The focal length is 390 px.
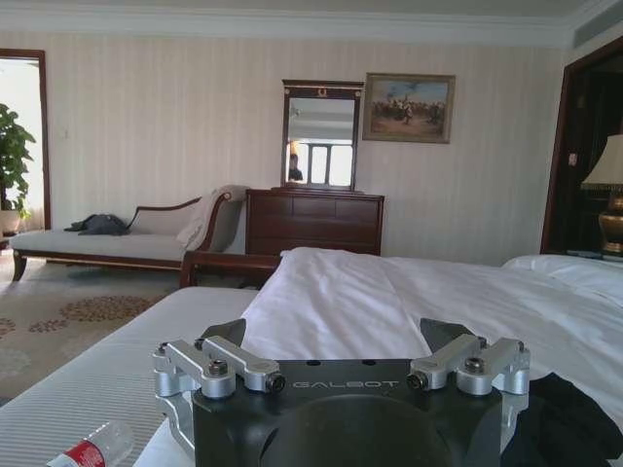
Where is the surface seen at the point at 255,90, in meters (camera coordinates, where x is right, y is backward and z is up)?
(-0.545, -3.586, 1.388)

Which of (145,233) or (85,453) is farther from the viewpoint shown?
(145,233)

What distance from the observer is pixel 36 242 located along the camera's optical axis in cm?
313.8

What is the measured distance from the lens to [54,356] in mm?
1915

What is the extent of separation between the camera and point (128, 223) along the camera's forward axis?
3.807 metres

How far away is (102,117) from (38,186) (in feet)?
5.222

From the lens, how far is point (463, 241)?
3657mm

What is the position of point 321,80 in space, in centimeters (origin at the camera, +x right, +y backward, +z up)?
(7.5, -354.1, 146.9)

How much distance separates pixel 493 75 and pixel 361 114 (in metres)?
1.231

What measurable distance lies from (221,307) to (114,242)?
2.173 meters

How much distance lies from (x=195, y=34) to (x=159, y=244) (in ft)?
6.572

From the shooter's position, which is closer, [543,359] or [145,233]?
[543,359]

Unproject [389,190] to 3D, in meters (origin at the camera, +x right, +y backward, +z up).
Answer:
(0.721, -3.636, 0.461)

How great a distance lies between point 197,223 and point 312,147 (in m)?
1.271

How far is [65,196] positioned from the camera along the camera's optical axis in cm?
381.2

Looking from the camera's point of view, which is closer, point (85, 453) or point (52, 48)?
point (85, 453)

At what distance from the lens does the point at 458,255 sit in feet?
12.054

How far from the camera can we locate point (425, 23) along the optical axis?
135.11 inches

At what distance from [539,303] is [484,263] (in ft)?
9.151

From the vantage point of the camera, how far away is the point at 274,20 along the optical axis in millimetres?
3498

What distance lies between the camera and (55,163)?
3.778m

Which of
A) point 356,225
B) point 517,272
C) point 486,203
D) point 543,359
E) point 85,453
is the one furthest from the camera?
point 486,203

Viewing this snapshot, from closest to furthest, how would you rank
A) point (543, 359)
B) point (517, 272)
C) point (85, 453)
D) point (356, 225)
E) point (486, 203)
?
point (85, 453)
point (543, 359)
point (517, 272)
point (356, 225)
point (486, 203)
